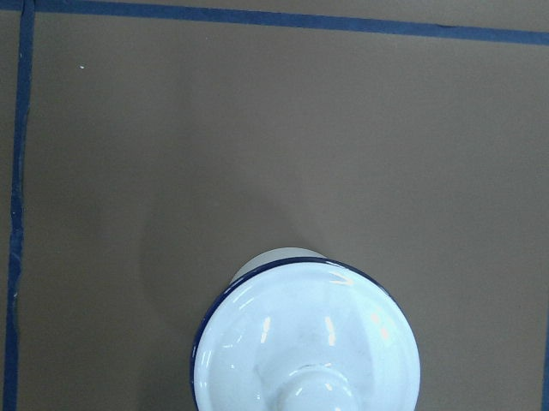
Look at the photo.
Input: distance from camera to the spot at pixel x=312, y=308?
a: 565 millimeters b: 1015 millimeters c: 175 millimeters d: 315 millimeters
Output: c
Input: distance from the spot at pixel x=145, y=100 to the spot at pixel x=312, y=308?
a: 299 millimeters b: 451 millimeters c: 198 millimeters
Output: c
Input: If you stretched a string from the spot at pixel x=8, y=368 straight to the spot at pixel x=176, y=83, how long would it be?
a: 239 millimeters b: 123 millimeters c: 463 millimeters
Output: a
